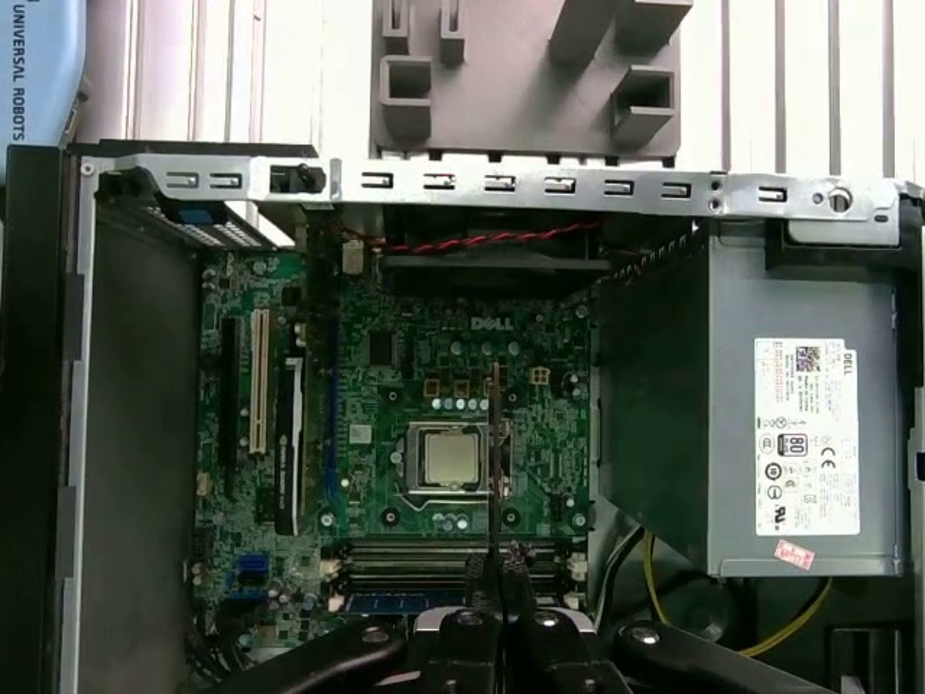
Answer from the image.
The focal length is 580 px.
Along the camera axes (x forward, y left, z up), how far is the white label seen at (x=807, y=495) from the camera in each direction? Give signed values in millimetres.

(225, -137, -56)

